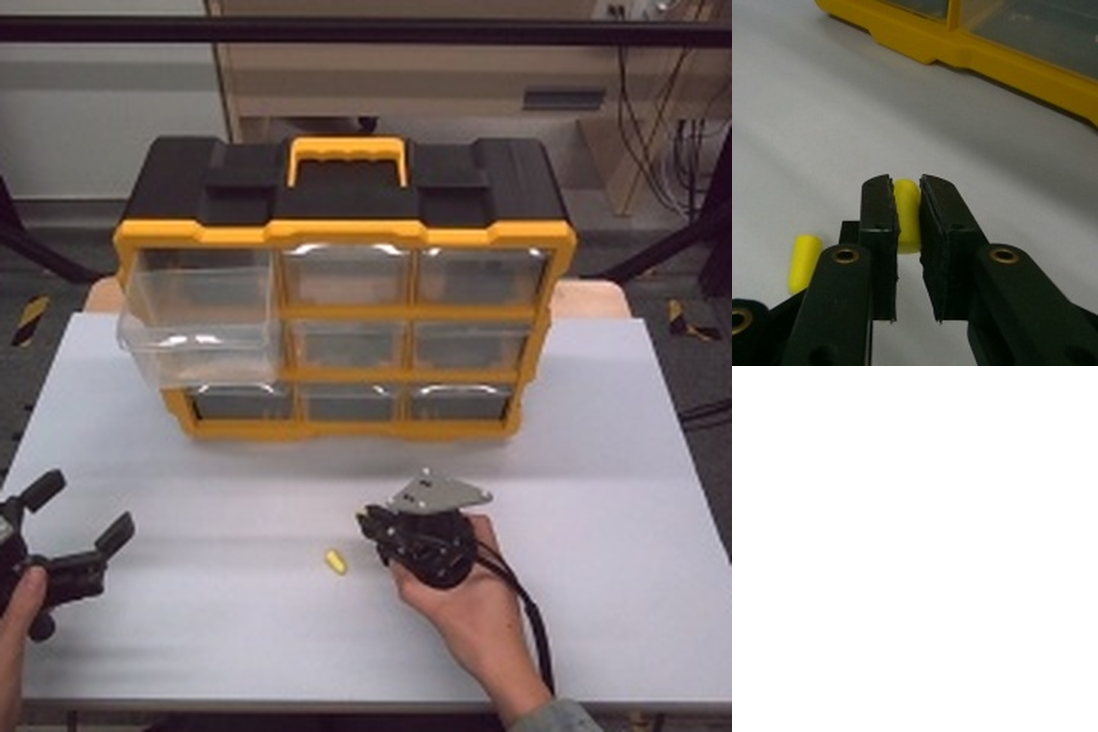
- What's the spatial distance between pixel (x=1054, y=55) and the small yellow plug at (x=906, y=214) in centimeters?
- 14.3 cm
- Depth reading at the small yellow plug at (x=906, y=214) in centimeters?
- 9.6 cm
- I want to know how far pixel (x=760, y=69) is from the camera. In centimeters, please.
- 23.2 cm
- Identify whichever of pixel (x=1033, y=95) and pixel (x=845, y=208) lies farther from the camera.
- pixel (x=1033, y=95)
